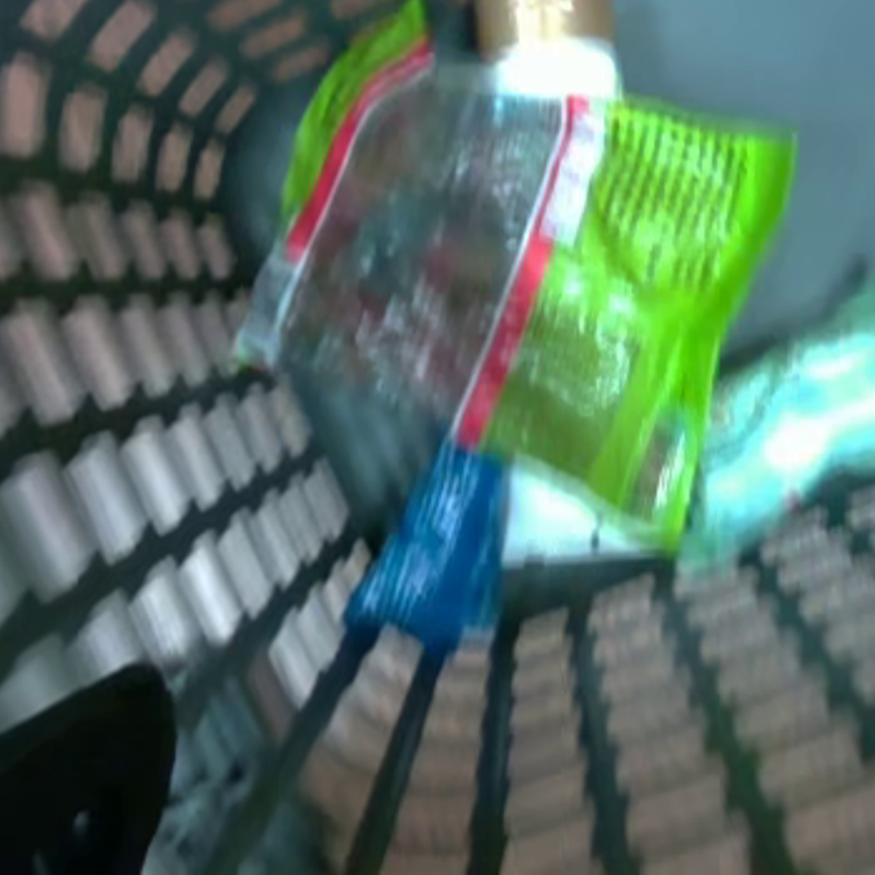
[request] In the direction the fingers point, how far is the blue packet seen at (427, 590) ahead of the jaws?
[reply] 17.3 centimeters more.
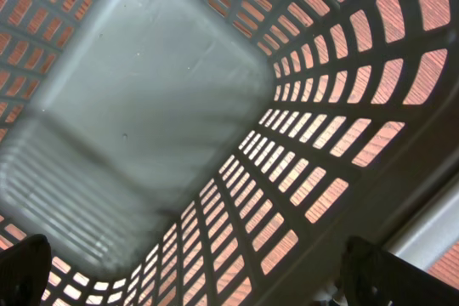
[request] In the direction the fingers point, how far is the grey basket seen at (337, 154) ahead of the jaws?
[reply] 7.0 centimeters more.
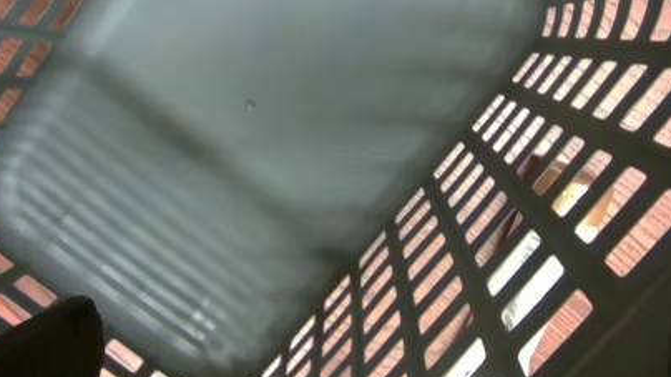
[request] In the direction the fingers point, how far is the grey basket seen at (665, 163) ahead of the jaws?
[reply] 6.4 centimeters more.
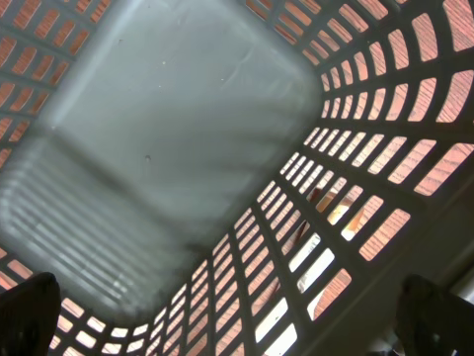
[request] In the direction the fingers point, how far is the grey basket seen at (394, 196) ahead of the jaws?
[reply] 6.2 centimeters more.
